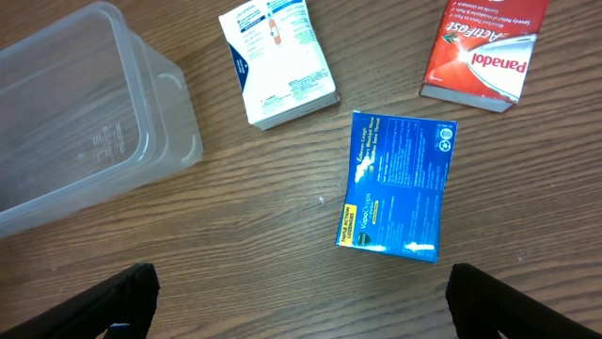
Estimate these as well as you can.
The real-world width of the blue box located at (400, 184) is close to seven centimetres.
From where the picture was taken, the red Panadol box located at (484, 51) is about twenty-three centimetres away.
At full length, the blue box located at (400, 184) measures close to eleven centimetres.
As the crow flies, the blue box located at (400, 184) to the red Panadol box located at (484, 51) is twelve centimetres.
